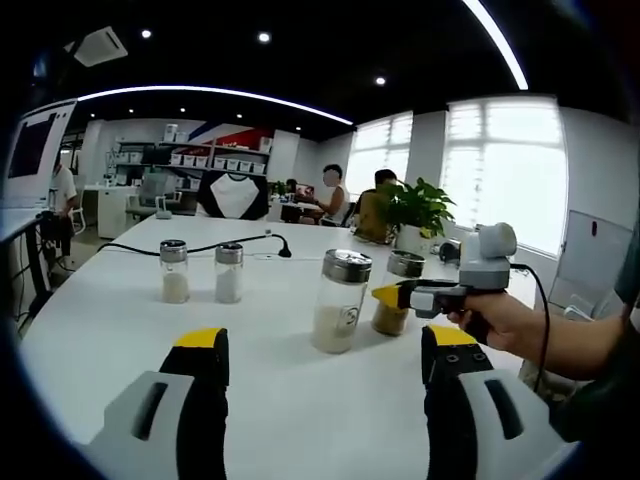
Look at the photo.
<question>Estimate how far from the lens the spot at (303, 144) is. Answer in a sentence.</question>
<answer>It's about 5.26 m away.</answer>
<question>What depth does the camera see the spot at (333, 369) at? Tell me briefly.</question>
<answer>Depth: 0.20 m.</answer>
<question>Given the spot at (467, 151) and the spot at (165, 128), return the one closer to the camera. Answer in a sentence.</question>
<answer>The closer one is the spot at (467, 151).</answer>
